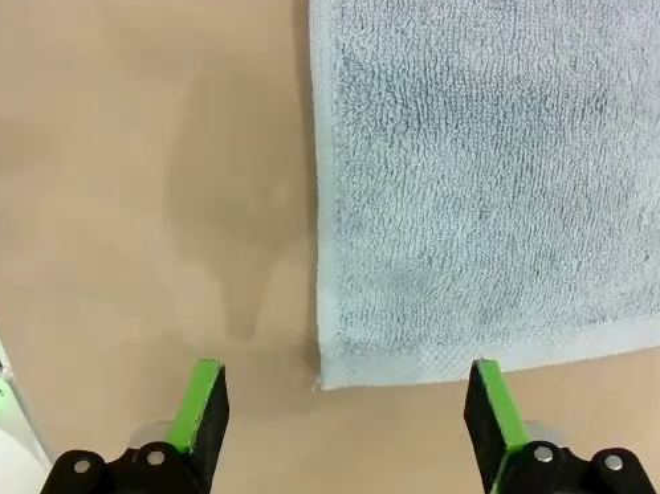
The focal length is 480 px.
- Report the depth value at pixel (366,187).
- 0.140 m.
- distance camera pixel (387,477)
- 0.199 m.
- Camera-to-pixel (444,183) range?
- 0.141 m.
- Give the 3D distance separating pixel (187,309) and pixel (444,183).
- 0.092 m.
- How far away does pixel (255,66) sit from the point where this was shot?
- 0.123 m.
